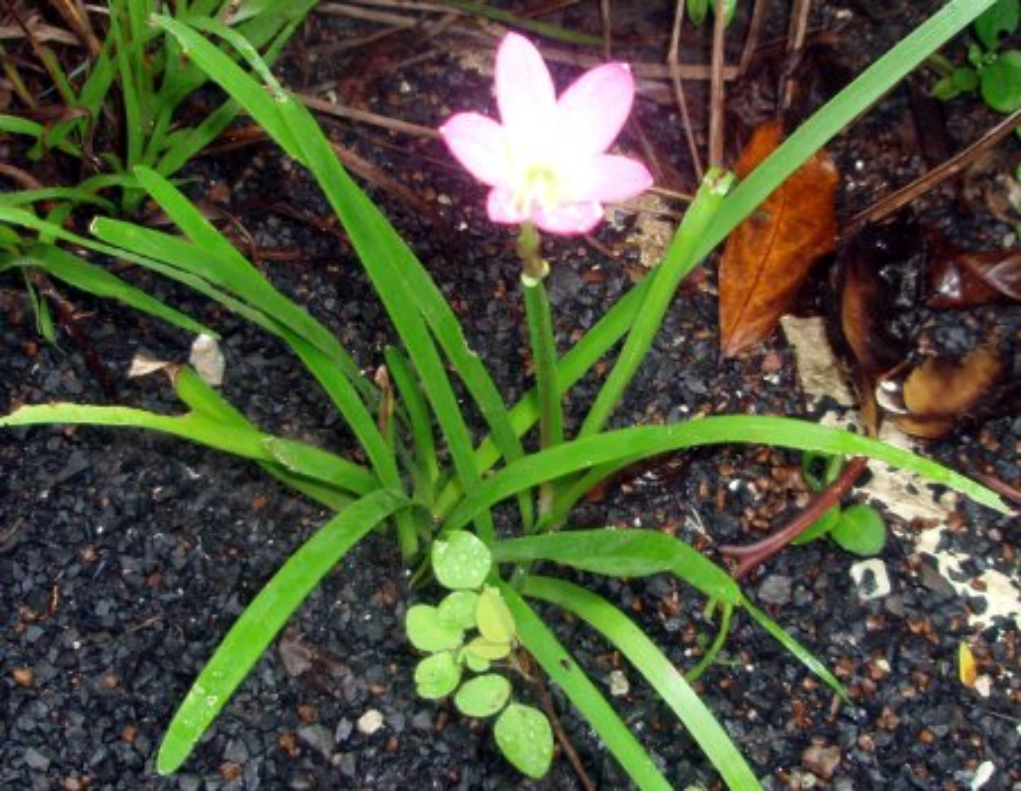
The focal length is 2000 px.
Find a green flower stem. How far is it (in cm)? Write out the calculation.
Position in the image: (540, 351)
Opposite edges: (529, 224), (552, 509)
Size in the image = sqrt((552 - 529)^2 + (509 - 224)^2) = 286 px
True size ≈ 6.3 cm
Depth = focal length * true size / size in the image = 2000 * 6.3 / 286 = 44.1 cm
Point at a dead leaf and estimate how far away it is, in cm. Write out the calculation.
Position in the image: (775, 245)
Opposite edges: (732, 355), (818, 152)
Size in the image = sqrt((818 - 732)^2 + (355 - 152)^2) = 220 px
True size ≈ 6.1 cm
Depth = focal length * true size / size in the image = 2000 * 6.1 / 220 = 55.5 cm
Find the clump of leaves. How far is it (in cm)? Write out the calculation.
Position in the image: (475, 652)
Opposite edges: (434, 543), (529, 776)
Size in the image = sqrt((529 - 434)^2 + (776 - 543)^2) = 252 px
True size ≈ 5.5 cm
Depth = focal length * true size / size in the image = 2000 * 5.5 / 252 = 43.7 cm
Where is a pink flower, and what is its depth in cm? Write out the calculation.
Position in the image: (550, 143)
Opposite edges: (498, 100), (624, 200)
Size in the image = sqrt((624 - 498)^2 + (200 - 100)^2) = 161 px
True size ≈ 3.2 cm
Depth = focal length * true size / size in the image = 2000 * 3.2 / 161 = 39.8 cm
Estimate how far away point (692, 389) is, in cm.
54.5
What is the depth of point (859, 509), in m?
0.52
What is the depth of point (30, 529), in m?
0.51
